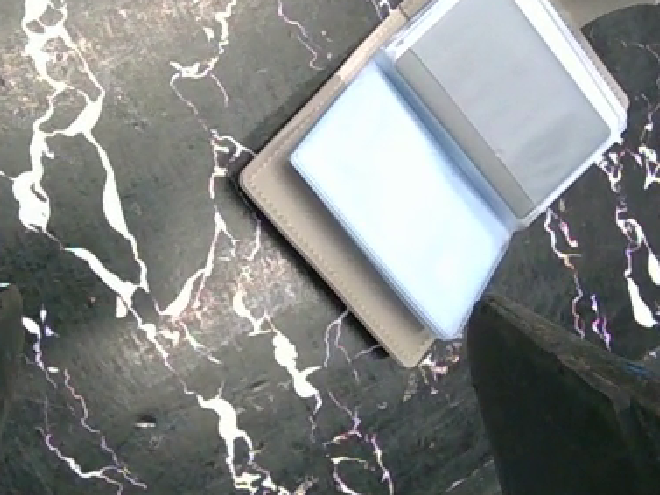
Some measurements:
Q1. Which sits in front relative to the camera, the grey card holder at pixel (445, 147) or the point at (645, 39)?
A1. I'd say the grey card holder at pixel (445, 147).

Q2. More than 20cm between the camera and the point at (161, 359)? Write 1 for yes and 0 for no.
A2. 1

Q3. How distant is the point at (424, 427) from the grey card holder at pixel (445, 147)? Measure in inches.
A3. It comes to 4.6in.

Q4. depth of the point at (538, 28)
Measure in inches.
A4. The point at (538, 28) sits about 12.0in away.

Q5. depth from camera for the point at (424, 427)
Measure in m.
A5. Looks like 0.325m.

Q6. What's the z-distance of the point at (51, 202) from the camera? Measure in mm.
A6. Estimated at 258mm.

